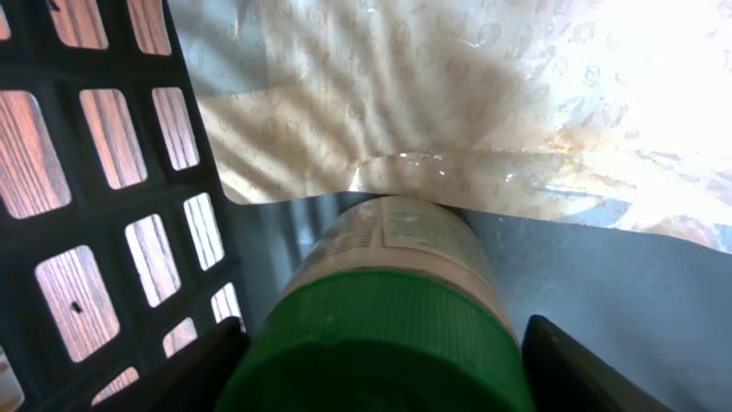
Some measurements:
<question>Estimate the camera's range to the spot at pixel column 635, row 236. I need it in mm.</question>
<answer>Estimated at 131 millimeters.</answer>
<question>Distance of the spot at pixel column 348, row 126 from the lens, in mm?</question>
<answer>114 millimeters from the camera.</answer>
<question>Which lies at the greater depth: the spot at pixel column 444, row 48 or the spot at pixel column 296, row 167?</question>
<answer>The spot at pixel column 296, row 167, I'd say.</answer>
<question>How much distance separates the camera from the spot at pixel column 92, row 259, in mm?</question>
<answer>Somewhere near 90 millimeters.</answer>
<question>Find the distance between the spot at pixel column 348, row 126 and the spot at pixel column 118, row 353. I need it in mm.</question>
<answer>Roughly 88 millimeters.</answer>
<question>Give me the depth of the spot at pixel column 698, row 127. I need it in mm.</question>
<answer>About 92 millimeters from the camera.</answer>
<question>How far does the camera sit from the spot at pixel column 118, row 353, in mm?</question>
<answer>96 millimeters or so.</answer>
